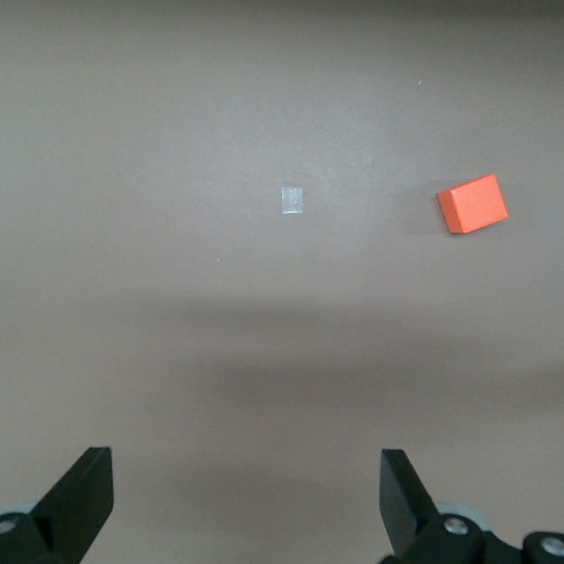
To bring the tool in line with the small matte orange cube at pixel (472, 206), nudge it right.
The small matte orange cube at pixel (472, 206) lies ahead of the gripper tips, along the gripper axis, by 32.7 cm.
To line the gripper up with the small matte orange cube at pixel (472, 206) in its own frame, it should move 21.7 cm to the right and 12.0 cm up.
